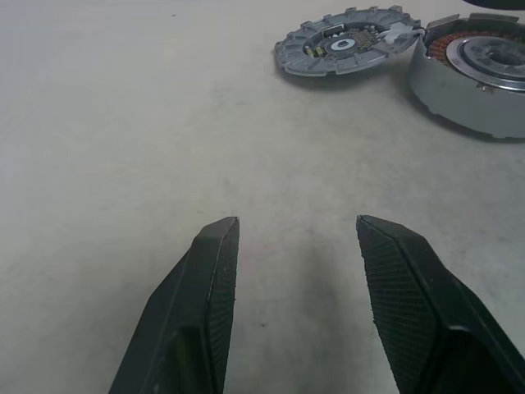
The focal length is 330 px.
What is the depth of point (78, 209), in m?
0.141
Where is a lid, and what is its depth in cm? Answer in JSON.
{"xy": [350, 41], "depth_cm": 19.9}
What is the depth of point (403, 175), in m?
0.144
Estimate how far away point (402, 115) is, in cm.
17.2
